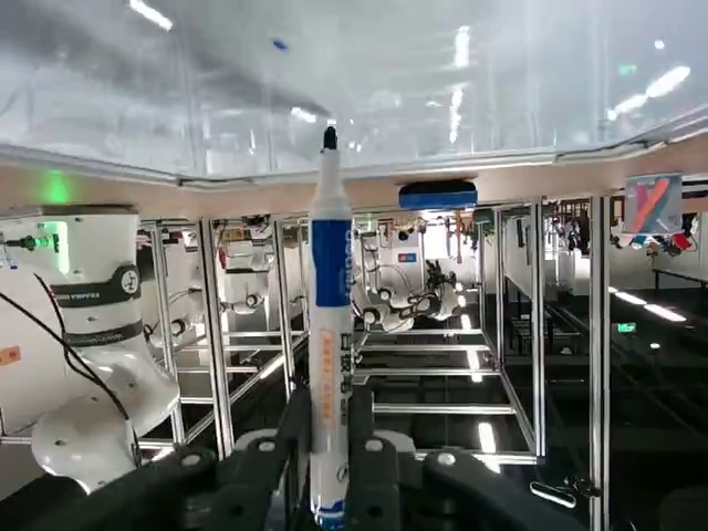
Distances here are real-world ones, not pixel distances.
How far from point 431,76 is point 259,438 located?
10.9cm

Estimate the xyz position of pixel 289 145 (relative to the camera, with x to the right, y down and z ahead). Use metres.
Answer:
(-0.032, -0.061, 0.206)

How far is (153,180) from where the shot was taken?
26.4 centimetres

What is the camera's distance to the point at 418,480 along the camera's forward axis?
0.10 m

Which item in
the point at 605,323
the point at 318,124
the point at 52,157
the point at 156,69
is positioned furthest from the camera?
the point at 605,323

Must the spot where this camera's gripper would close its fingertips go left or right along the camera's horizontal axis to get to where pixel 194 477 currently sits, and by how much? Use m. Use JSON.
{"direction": "left", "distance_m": 0.029}

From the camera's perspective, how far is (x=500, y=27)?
0.302 feet

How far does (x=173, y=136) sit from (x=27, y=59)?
0.251 feet

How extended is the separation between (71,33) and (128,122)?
6.6cm

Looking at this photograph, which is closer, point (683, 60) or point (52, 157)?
point (683, 60)

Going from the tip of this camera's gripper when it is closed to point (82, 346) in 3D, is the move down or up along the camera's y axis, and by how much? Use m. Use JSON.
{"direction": "down", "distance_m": 0.065}

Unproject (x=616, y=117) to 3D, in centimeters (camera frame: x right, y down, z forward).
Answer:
(11.3, -6.6, 18.4)

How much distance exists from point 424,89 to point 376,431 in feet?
0.34

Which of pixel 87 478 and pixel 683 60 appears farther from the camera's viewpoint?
pixel 87 478

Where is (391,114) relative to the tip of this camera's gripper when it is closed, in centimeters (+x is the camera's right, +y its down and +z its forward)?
(2.1, -10.8, 0.1)

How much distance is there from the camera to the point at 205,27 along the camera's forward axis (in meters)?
0.08

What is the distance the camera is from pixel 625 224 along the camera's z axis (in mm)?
751

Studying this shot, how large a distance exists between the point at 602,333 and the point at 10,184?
131.5cm

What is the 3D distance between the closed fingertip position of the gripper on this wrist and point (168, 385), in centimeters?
72.6

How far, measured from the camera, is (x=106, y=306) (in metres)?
0.66

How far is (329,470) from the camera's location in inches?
5.54

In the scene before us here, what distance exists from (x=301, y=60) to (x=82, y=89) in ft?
0.20

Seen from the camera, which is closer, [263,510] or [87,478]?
[263,510]

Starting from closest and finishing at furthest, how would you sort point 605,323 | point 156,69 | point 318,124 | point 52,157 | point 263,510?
point 263,510 < point 156,69 < point 318,124 < point 52,157 < point 605,323

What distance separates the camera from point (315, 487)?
0.14m

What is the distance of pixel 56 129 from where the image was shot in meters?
0.15

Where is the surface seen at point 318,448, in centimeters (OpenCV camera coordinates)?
(-1.2, 5.8, 14.1)
